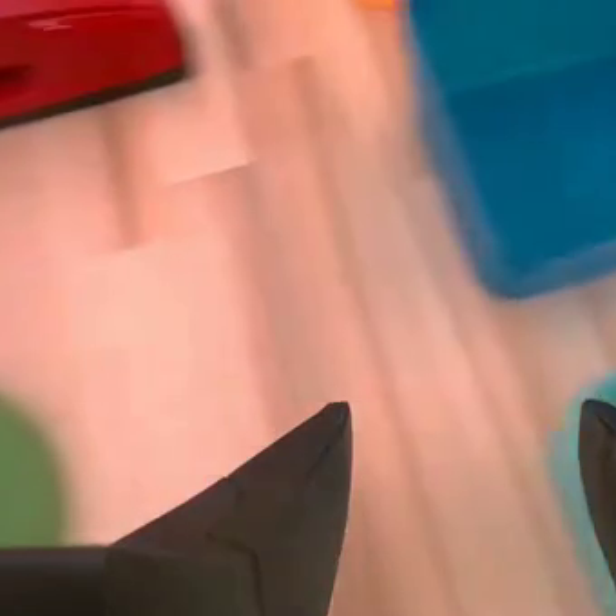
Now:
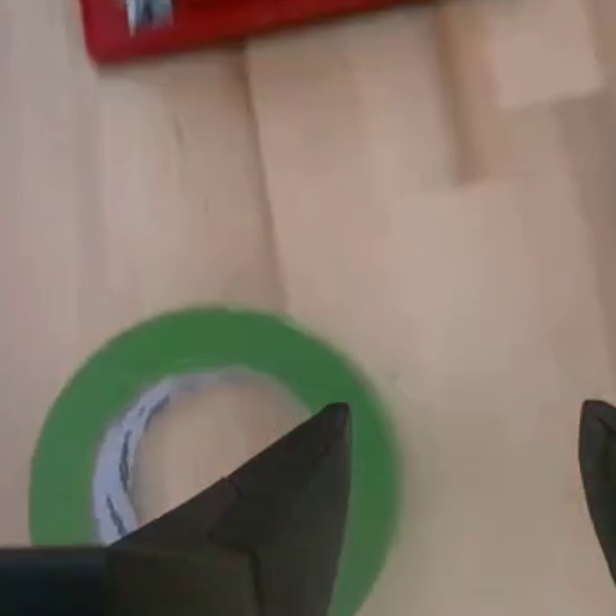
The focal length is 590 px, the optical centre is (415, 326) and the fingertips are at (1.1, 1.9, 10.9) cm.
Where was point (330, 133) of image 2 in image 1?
[10, 216]
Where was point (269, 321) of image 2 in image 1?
out of view
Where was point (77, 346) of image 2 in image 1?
out of view
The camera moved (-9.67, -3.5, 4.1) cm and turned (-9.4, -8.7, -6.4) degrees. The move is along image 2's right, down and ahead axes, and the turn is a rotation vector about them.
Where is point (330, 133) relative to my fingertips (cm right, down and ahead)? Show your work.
Same point in image 1: (10, 216)
Lens distortion: small
Corrected for the turn = (10, 216) rotated by (9.4, 8.7, 6.4) degrees = (133, 87)
Disparity in x = 133 - 330 = -197 px
Pixels from centre = 133 - 415 = -282 px
Depth = (focal length * move right - pixels from centre * move ahead) / disparity = (590 * (-9.67) - (-282) * 4.1) / (-197) = (-5705.3 - (-1156.2)) / (-197) = -4549.1 / (-197) = 23.1 cm
Right of the camera = (x - centre x) * depth / focal length = (330 - 415) * 23.1 / 590 = -3.3 cm
Down from the camera = (y - centre y) * depth / focal length = (133 - 326) * 23.1 / 590 = -7.6 cm
Offset = (right, down, depth) - fingertips = (-3.3, -7.6, 23.1) - (1.1, 1.9, 10.9) = (-4.4, -9.5, 12.2) cm
Is that point where the fingertips would close? no
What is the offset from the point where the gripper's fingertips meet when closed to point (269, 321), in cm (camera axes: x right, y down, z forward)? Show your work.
Same point in image 1: out of view, so can't triangulate
Depth by eye ≈ 19.5 cm
Right of the camera = (x - centre x) * depth / focal length = (269 - 415) * 19.5 / 590 = -4.8 cm
Down from the camera = (y - centre y) * depth / focal length = (321 - 326) * 19.5 / 590 = -0.2 cm
Offset = (right, down, depth) - fingertips = (-4.8, -0.2, 19.5) - (1.1, 1.9, 10.9) = (-5.9, -2.1, 8.6) cm
Is that point where the fingertips would close? no
